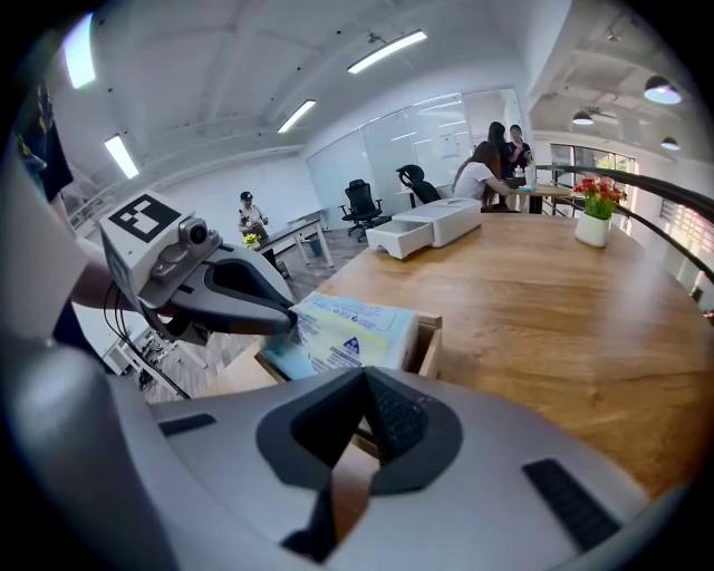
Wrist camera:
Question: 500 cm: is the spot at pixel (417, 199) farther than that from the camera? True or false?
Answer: false

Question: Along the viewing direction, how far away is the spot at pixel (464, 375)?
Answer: About 16.0 cm from the camera.

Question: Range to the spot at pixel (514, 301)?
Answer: Maybe 21.4 cm.

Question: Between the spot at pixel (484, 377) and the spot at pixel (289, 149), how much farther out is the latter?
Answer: The spot at pixel (289, 149) is 356.3 cm farther back.

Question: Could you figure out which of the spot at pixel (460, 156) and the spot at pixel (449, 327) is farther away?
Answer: The spot at pixel (460, 156) lies farther out.

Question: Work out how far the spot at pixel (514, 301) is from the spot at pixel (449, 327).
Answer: Approximately 12.3 cm.

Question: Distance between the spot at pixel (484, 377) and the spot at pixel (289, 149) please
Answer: Approximately 564.4 cm.

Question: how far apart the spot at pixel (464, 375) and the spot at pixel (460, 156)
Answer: About 360.0 cm apart.

